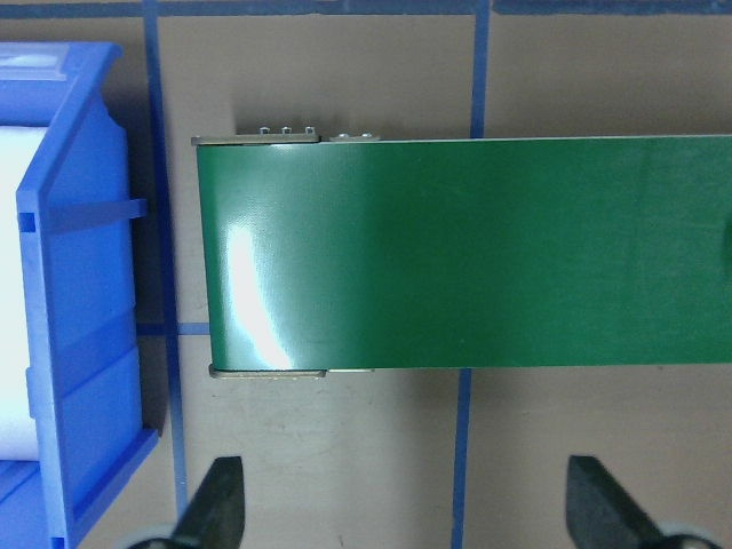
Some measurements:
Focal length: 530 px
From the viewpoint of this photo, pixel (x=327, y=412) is forty-four centimetres away.
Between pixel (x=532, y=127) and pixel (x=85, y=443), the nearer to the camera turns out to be pixel (x=85, y=443).
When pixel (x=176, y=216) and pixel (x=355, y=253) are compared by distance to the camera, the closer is pixel (x=355, y=253).
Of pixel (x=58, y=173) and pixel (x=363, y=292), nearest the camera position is pixel (x=58, y=173).
